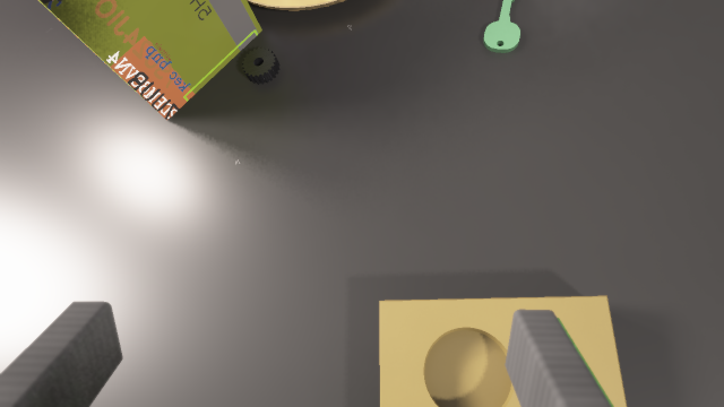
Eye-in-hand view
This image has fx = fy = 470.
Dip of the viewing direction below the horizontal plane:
67°
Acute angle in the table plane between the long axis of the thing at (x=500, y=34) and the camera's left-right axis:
75°
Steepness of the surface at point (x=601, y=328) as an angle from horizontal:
0°
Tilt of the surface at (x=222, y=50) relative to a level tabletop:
90°
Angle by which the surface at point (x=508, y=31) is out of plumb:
90°
